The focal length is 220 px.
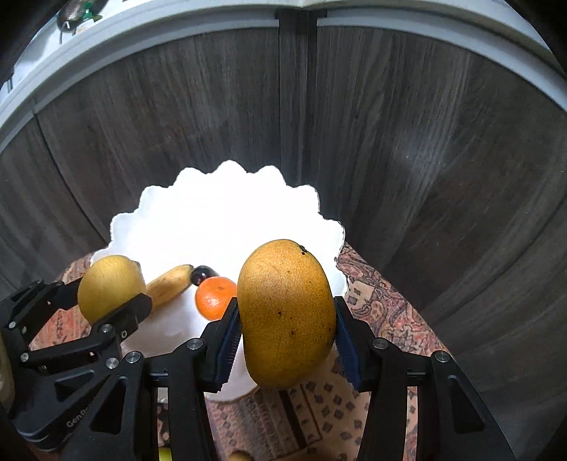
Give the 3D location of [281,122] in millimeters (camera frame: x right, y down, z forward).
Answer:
(-9, -216, 348)

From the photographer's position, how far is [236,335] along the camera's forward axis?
0.092 m

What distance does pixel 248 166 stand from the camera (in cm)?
38.8

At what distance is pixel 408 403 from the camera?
15.4 centimetres

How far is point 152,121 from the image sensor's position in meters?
0.242

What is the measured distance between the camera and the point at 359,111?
0.227m

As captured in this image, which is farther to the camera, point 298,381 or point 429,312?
point 429,312

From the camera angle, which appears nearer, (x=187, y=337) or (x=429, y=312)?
(x=187, y=337)

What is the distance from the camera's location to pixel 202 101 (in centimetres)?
26.0

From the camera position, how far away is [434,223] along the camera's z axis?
0.641 feet

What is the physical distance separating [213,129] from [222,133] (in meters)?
0.017

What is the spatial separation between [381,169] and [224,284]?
22.2 cm

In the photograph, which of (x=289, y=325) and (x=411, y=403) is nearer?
(x=289, y=325)

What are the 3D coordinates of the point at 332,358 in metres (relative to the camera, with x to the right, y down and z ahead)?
(0.045, 0.113, 0.194)

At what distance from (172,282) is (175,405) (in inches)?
7.79

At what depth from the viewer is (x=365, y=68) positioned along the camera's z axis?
0.591 feet

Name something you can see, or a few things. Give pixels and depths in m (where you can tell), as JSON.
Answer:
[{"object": "yellow-orange mango", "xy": [286, 312], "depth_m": 0.090}, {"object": "small banana", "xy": [168, 285], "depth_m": 0.213}, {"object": "small green-yellow fruit", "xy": [164, 453]}]

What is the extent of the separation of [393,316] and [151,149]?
0.408 meters
